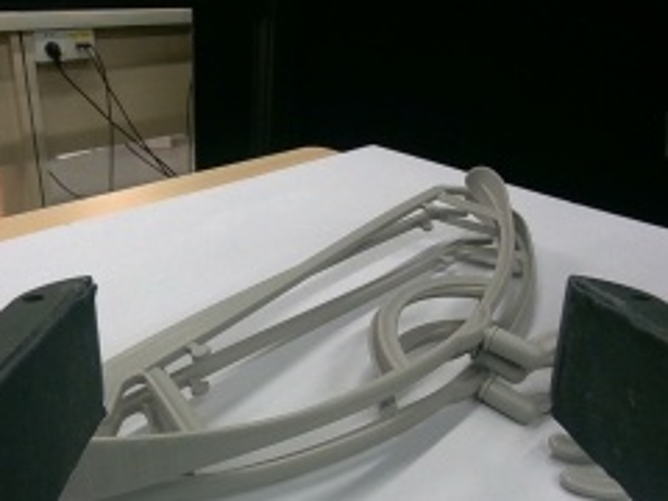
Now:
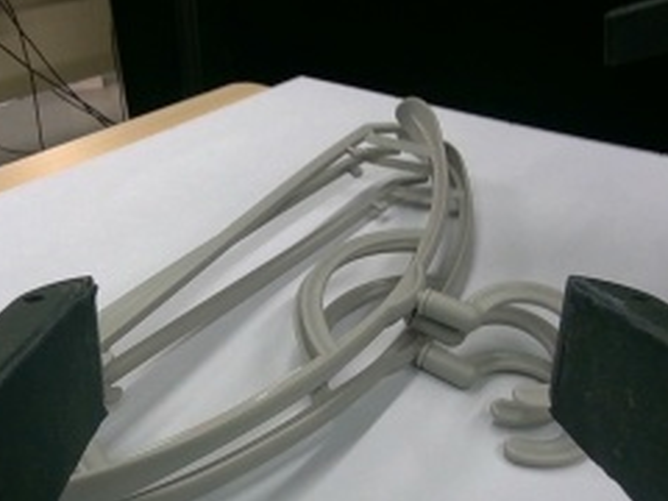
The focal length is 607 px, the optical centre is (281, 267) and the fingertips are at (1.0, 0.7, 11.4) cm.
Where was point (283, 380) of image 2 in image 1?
[355, 388]
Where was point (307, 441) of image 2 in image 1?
[376, 449]
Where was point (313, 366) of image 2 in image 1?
[382, 378]
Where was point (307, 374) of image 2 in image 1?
[377, 384]
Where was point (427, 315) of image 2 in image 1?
[492, 351]
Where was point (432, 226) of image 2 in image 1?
[498, 279]
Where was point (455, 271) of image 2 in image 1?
[515, 323]
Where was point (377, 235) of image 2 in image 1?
[447, 278]
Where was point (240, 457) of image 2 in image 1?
[314, 452]
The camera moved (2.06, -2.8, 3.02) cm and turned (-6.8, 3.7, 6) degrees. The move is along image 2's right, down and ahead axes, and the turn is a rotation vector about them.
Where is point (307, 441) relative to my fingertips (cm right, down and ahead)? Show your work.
Match in image 1: (376, 449)
Lens distortion: small
Corrected for the turn = (376, 449) rotated by (6.8, -3.7, -6) degrees = (348, 363)
Parallax in y = 363 - 441 = -78 px
Pixels from centre = 363 - 267 = 96 px
Depth = (focal length × move down - pixels from centre × move ahead) / parallax = (607 × (-2.8) - 96 × 3.02) / (-78) = (-1699.6 - 289.92) / (-78) = -1989.52 / (-78) = 25.5 cm
Right of the camera = (x - centre x) × depth / focal length = (307 - 281) × 25.5 / 607 = 1.1 cm
Down from the camera = (y - centre y) × depth / focal length = (441 - 267) × 25.5 / 607 = 7.3 cm
From the fingertips = (right, down, depth) - fingertips = (1.1, 7.3, 25.5) - (1.0, 0.7, 11.4) = (0.1, 6.6, 14.1) cm
Between the fingers? no
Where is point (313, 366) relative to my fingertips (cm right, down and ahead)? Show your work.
Match in image 1: (382, 378)
Lens distortion: small
Corrected for the turn = (382, 378) rotated by (6.8, -3.7, -6) degrees = (348, 295)
Parallax in y = 295 - 366 = -71 px
Pixels from centre = 295 - 267 = 28 px
Depth = (focal length × move down - pixels from centre × move ahead) / parallax = (607 × (-2.8) - 28 × 3.02) / (-71) = (-1699.6 - 84.56) / (-71) = -1784.16 / (-71) = 25.1 cm
Right of the camera = (x - centre x) × depth / focal length = (313 - 281) × 25.1 / 607 = 1.3 cm
Down from the camera = (y - centre y) × depth / focal length = (366 - 267) × 25.1 / 607 = 4.1 cm
From the fingertips = (right, down, depth) - fingertips = (1.3, 4.1, 25.1) - (1.0, 0.7, 11.4) = (0.3, 3.4, 13.7) cm
Between the fingers? no
